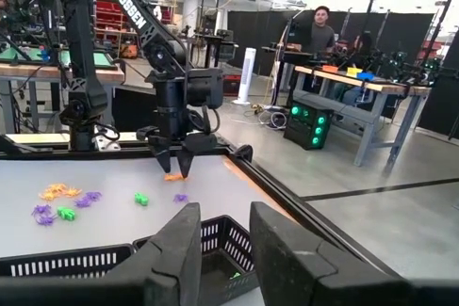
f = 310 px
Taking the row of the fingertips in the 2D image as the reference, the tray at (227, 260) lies below it.
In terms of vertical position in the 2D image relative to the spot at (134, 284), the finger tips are further up.
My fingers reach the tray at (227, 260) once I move 3.7 centimeters right, 22.8 centimeters down and 27.9 centimeters forward.
